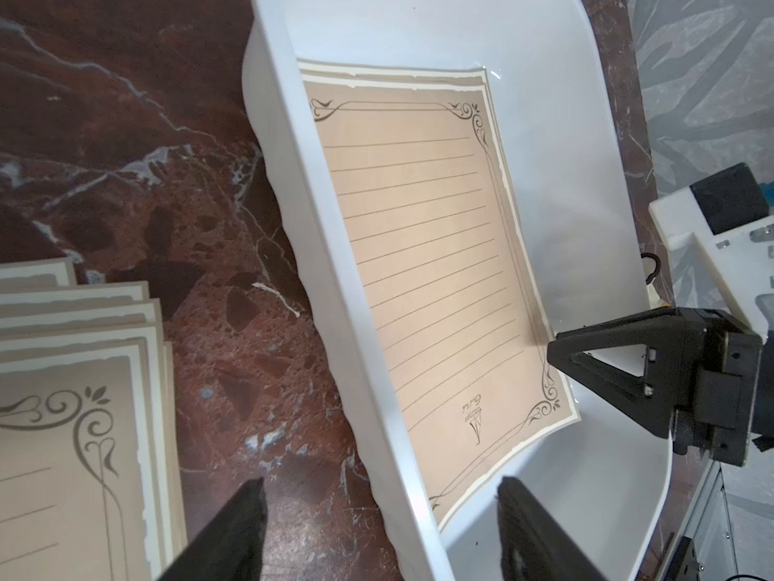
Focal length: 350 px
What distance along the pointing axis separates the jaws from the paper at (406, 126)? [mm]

Roughly 182 millimeters

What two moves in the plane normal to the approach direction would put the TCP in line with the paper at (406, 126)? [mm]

Right: 16 millimeters / up: 78 millimeters

